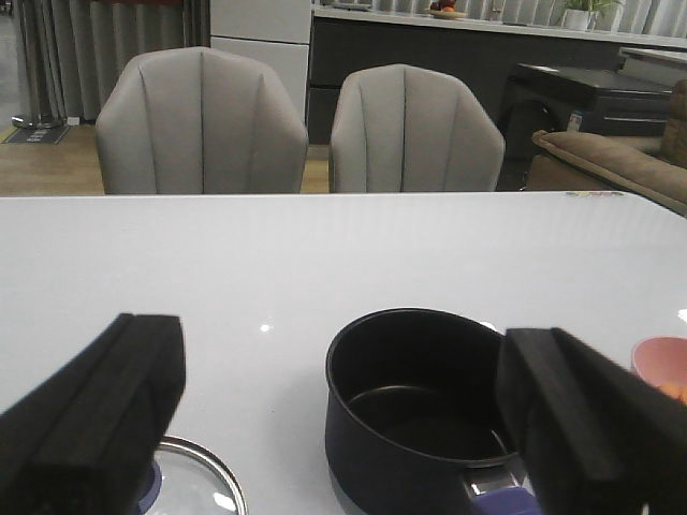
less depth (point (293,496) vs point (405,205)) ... point (293,496)
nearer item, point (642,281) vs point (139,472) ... point (139,472)
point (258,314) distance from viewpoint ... 0.598 meters
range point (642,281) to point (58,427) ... 0.833 meters
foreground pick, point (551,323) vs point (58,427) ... point (58,427)
